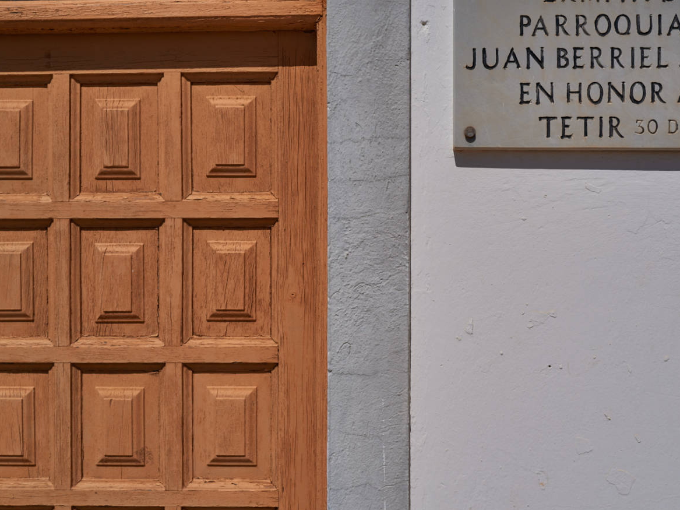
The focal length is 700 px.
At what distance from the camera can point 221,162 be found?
2.20 meters

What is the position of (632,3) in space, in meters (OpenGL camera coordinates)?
(0.78, 0.67, -1.80)

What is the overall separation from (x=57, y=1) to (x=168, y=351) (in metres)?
1.12

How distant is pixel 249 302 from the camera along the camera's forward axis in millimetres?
2191

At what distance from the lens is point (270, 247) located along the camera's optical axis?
2.19 metres

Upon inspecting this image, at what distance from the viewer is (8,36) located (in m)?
2.29

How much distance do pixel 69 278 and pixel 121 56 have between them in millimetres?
705

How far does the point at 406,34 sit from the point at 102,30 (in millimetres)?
974

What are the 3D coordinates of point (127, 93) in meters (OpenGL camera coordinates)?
(-0.65, 0.50, -2.25)

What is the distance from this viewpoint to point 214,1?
2.15 metres

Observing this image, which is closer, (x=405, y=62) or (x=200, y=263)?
(x=405, y=62)

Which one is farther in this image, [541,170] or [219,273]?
[219,273]

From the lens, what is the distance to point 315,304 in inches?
84.7

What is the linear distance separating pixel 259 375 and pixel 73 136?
3.07ft

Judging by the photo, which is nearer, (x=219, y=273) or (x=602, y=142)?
(x=602, y=142)

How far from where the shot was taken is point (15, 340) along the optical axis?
7.52 ft

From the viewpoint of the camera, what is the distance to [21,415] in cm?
228

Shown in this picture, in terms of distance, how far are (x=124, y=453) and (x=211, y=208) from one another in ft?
2.63

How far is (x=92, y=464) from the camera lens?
2.26 meters

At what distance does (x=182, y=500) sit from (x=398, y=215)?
1.12 m

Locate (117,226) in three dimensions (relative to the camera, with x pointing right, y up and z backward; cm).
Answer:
(-68, 9, -225)
